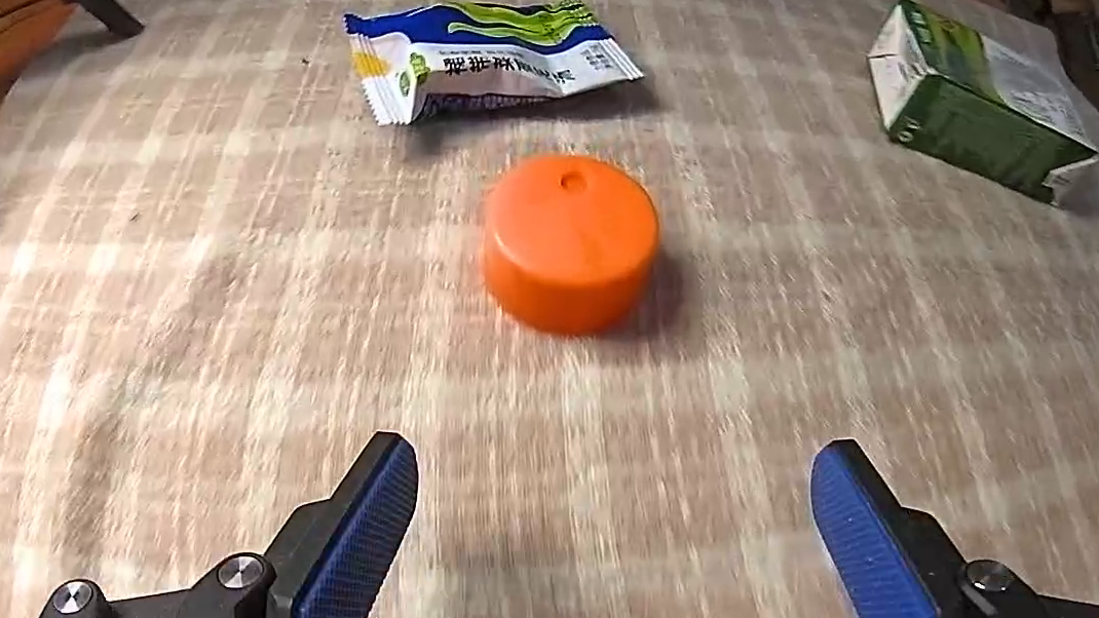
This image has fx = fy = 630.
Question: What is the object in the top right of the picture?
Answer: A green and white carton

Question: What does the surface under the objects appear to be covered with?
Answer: It appears to be covered with woven fabric.

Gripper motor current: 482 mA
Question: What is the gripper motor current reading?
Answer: The gripper motor current is 482 mA.

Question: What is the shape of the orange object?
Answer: A short, round cylinder

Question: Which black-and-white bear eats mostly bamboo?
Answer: The giant panda

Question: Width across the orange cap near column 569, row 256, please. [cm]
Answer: roughly 4.6 centimetres

